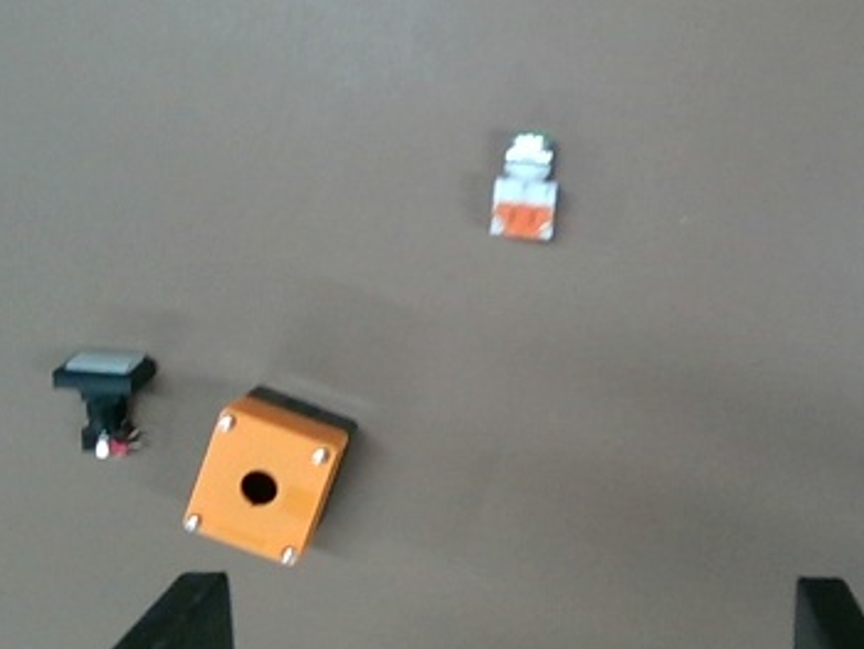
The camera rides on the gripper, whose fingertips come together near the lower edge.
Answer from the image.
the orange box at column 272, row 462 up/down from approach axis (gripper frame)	down by 8.5 centimeters
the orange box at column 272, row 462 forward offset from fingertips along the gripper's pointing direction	38.8 centimeters
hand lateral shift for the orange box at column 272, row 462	left by 16.6 centimeters
